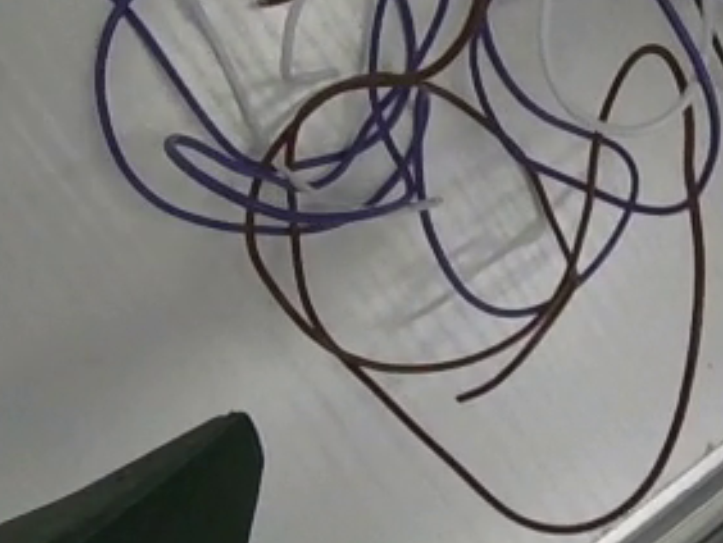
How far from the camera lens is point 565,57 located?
9.21 inches

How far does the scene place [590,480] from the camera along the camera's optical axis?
256 mm

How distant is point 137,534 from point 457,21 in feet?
0.494

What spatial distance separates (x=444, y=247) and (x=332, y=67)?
0.048 metres

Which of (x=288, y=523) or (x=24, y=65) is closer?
(x=24, y=65)

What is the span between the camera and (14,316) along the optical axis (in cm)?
21.5

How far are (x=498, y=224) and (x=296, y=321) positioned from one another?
0.052 meters

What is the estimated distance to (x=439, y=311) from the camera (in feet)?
0.777

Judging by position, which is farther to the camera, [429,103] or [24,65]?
[429,103]

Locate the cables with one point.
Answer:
[485, 126]

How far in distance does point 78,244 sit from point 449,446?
96mm

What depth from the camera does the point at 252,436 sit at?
0.494 feet

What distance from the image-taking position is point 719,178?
249 millimetres

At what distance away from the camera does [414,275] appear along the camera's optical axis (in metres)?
0.234

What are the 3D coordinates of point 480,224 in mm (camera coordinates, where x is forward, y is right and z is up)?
(236, 27, 11)

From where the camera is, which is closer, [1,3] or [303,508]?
[1,3]

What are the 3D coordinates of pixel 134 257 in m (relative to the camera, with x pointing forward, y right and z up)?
(0.218, -0.048, 0.002)

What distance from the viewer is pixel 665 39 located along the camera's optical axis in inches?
9.42
